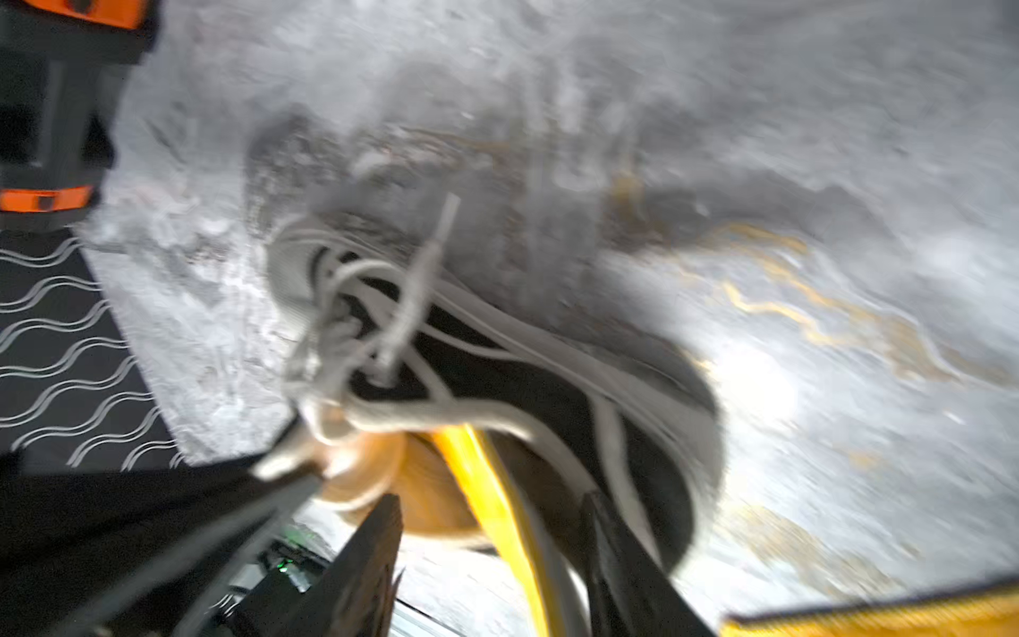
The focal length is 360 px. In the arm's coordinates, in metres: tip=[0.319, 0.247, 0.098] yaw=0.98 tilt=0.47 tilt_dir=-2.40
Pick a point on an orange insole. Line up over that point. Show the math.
Orange insole: at (480, 473)
Where the gripper would land: (579, 361)
Error right in the image ≈ -0.016 m
Error up in the image ≈ -0.012 m
Image right, in the arm's axes = (cos(yaw), sin(yaw)) = (cos(0.98), sin(0.98)) = (0.557, 0.830)
Image up, in the arm's axes = (-sin(yaw), cos(yaw)) = (-0.830, 0.557)
Move = error right × image right + error up × image up = -0.016 × (0.557, 0.830) + (-0.012) × (-0.830, 0.557) = (0.001, -0.020) m
Target = tip + move = (0.319, 0.247) + (0.001, -0.020) = (0.320, 0.227) m
Distance to move = √(0.001² + (-0.020)²) = 0.02002 m
Lined up already (within 0.02 m)? 0.02002 ≥ 0.02, so no
